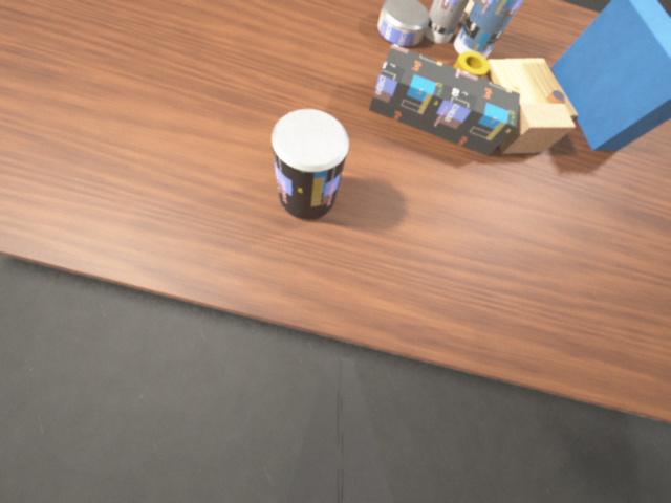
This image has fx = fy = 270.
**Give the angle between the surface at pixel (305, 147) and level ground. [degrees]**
0

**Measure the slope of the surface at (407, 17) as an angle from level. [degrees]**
0

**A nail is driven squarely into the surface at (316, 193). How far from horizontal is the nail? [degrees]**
0

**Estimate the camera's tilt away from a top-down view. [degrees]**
21

